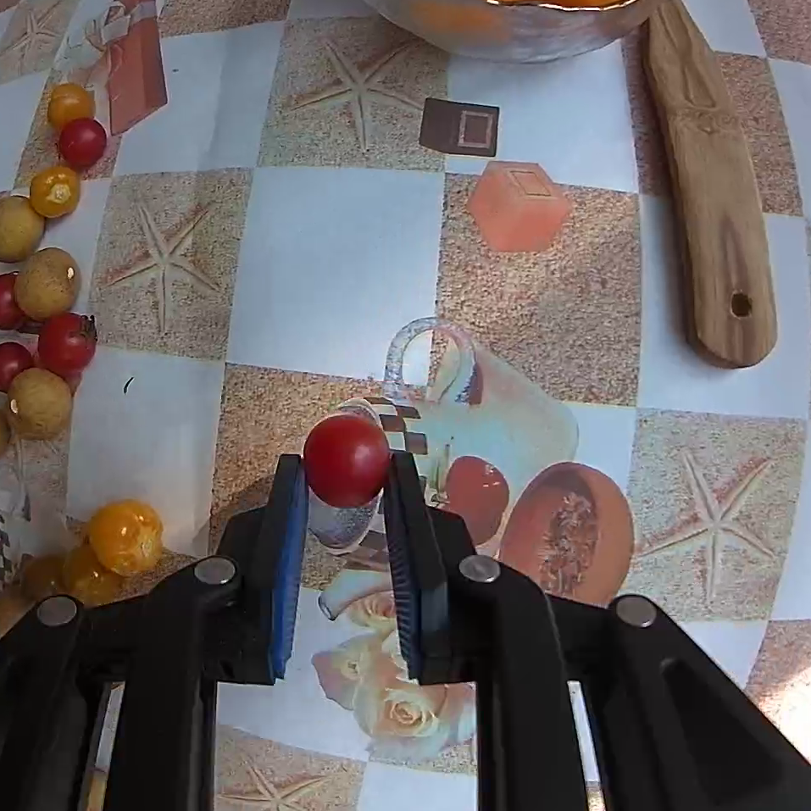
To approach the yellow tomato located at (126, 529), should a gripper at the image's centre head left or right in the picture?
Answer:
Left
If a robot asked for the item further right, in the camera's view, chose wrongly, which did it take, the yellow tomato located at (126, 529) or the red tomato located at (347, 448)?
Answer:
The yellow tomato
